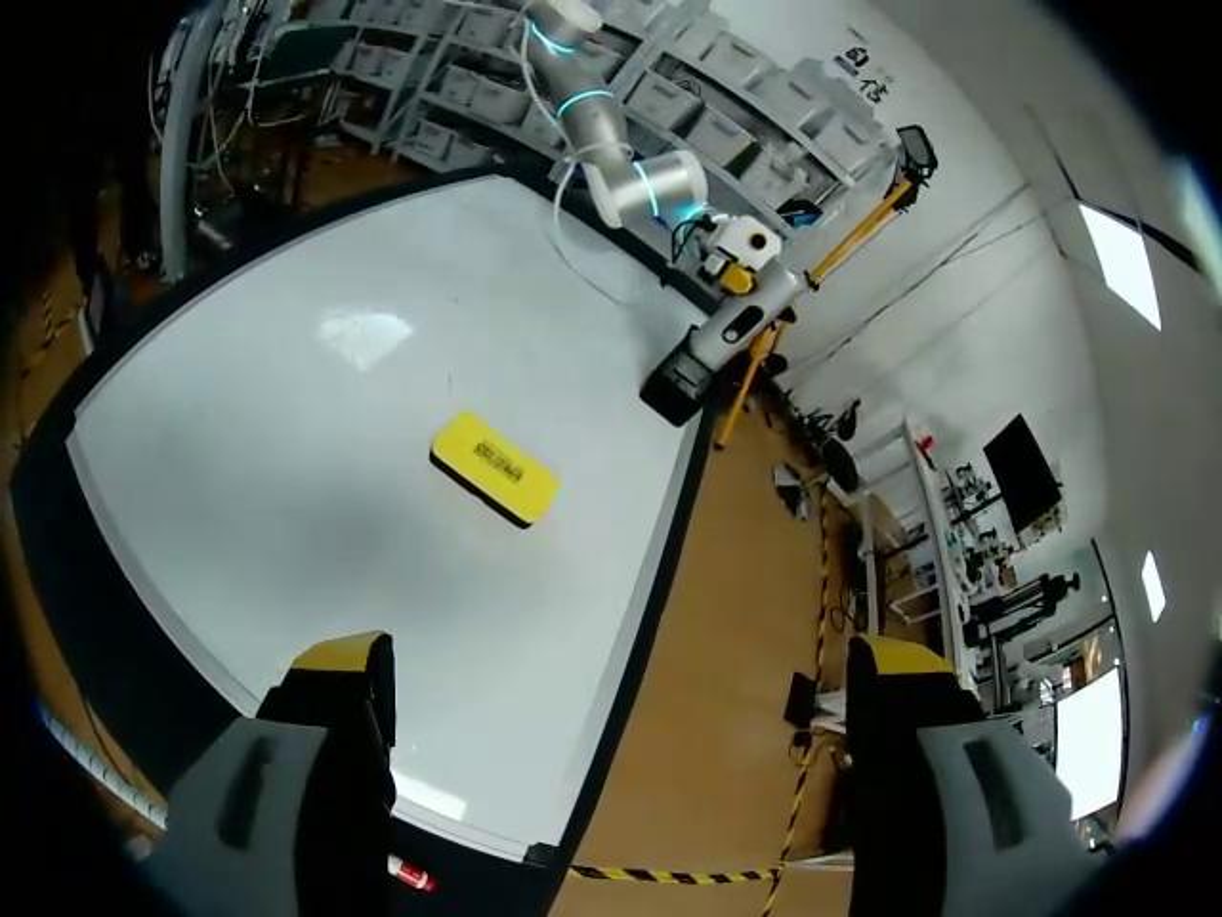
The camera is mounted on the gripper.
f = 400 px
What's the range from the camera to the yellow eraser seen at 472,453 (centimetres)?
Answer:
30.9 centimetres
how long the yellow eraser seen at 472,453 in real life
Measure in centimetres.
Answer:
10.8 centimetres
